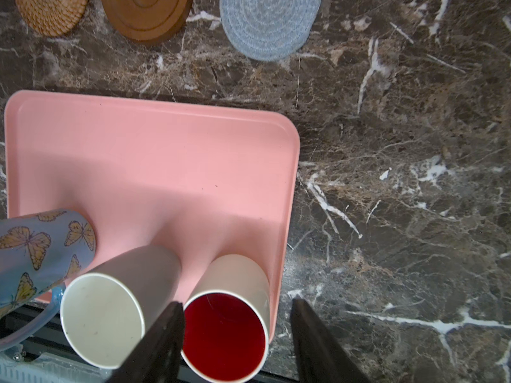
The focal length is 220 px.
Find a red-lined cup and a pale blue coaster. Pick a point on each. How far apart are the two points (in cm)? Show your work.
Red-lined cup: at (224, 351), depth ≈ 22.0 cm
Pale blue coaster: at (267, 27), depth ≈ 22.8 cm
Offset across the image ≈ 32.0 cm
Depth offset = 22.8 - 22.0 = 0.8 cm
Straight-line distance = sqrt(offset across the image^2 + depth offset^2) = sqrt(32.0^2 + 0.8^2) = 32.0 cm
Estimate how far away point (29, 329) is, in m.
0.246
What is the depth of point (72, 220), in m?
0.267
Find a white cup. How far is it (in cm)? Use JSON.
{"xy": [115, 299], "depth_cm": 23.0}
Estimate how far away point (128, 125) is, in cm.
26.7
